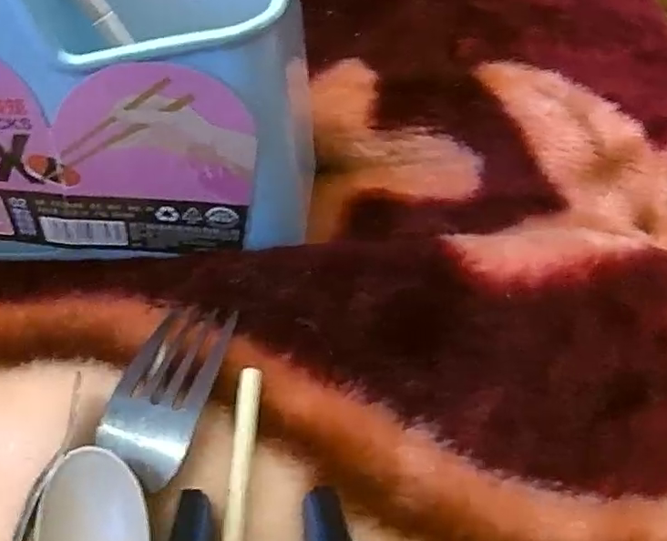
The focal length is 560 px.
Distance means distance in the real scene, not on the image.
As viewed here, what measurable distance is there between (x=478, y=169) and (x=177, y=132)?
107mm

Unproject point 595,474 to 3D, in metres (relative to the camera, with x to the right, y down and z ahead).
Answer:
(0.065, 0.046, 0.118)

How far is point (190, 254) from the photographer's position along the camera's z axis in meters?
0.161

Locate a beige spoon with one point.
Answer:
(92, 535)

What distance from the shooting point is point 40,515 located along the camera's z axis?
3.99 inches

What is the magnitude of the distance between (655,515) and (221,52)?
0.144 meters

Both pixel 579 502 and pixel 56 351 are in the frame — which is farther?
pixel 56 351

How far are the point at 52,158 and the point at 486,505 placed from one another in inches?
5.31

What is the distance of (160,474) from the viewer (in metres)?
0.115

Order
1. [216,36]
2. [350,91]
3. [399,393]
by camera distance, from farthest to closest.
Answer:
[350,91] → [399,393] → [216,36]

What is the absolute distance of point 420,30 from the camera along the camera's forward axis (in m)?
0.226

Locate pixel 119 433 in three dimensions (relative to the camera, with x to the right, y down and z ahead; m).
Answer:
(-0.050, 0.038, 0.120)

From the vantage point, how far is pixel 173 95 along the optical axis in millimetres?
116

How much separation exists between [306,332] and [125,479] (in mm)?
58

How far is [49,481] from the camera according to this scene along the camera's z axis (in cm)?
10.4

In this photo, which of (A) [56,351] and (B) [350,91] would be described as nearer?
(A) [56,351]

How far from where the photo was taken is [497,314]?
5.54 inches

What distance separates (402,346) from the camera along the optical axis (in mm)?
138
